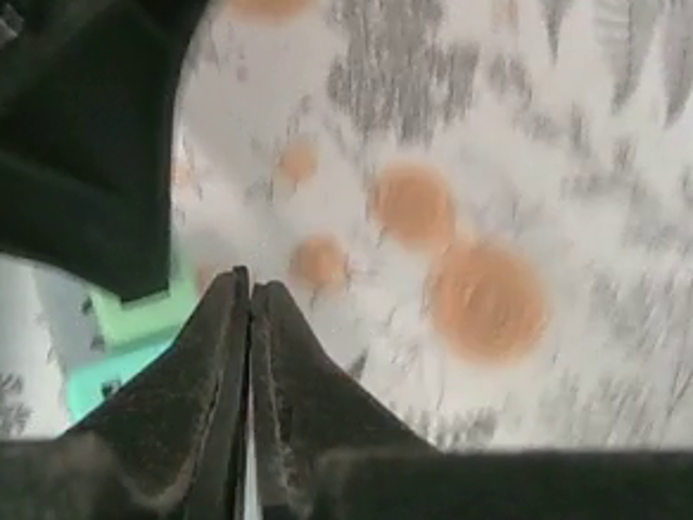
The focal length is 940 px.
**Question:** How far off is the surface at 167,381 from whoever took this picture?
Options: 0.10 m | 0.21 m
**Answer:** 0.10 m

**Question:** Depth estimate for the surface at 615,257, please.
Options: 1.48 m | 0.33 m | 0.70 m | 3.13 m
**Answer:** 0.33 m

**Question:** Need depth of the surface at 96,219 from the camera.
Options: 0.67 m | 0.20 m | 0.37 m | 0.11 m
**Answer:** 0.20 m

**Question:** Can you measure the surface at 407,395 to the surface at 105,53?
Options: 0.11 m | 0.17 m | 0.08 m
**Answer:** 0.17 m

